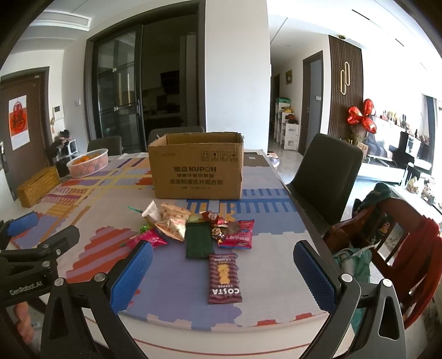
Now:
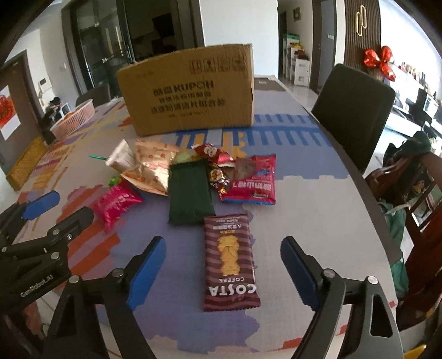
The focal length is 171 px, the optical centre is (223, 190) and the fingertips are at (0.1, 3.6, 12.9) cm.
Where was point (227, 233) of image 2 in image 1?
[222, 262]
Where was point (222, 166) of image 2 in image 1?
[220, 226]
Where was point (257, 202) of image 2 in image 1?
[240, 247]
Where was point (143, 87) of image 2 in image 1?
[166, 163]
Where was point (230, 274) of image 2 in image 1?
[224, 283]
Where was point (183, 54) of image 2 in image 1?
[198, 145]
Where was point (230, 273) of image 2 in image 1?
[224, 283]
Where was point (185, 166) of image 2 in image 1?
[195, 224]
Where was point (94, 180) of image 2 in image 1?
[121, 224]
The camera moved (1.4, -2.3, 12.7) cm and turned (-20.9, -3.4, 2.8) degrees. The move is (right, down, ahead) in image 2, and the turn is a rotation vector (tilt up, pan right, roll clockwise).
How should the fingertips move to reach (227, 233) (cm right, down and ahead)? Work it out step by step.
In image 1: (222, 262)
Lens distortion: too large to triangulate
Depth ≈ 15.5 cm
Right of the camera = (x - centre x) * depth / focal length = (227 - 223) * 15.5 / 171 = 0.4 cm
Down from the camera = (y - centre y) * depth / focal length = (233 - 190) * 15.5 / 171 = 3.9 cm
From the fingertips = (right, down, depth) - fingertips = (0.4, 3.9, 15.5) - (0.1, 3.6, 12.9) = (0.3, 0.3, 2.6) cm
Is that point where the fingertips would close? no
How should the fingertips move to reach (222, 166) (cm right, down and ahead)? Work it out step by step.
In image 1: (220, 226)
Lens distortion: small
Corrected for the turn = (220, 226) rotated by (20.9, 3.4, -2.8) degrees = (230, 163)
Shift in x = 230 - 222 = 8 px, too small to triangulate
Depth ≈ 20.7 cm
Right of the camera = (x - centre x) * depth / focal length = (222 - 223) * 20.7 / 171 = -0.1 cm
Down from the camera = (y - centre y) * depth / focal length = (166 - 190) * 20.7 / 171 = -2.9 cm
From the fingertips = (right, down, depth) - fingertips = (-0.1, -2.9, 20.7) - (0.1, 3.6, 12.9) = (-0.2, -6.5, 7.8) cm
Is that point where the fingertips would close? no
